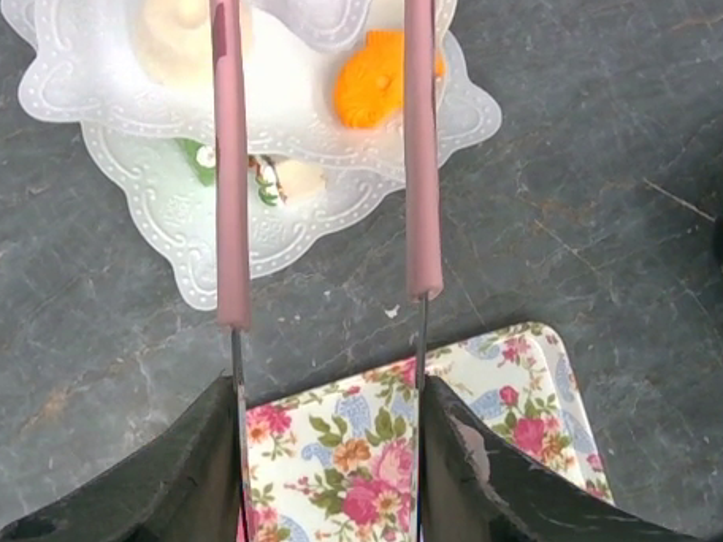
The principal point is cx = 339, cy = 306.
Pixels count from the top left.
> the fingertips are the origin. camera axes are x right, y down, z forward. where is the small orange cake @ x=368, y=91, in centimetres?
(1.6, -12.2, 18.0)
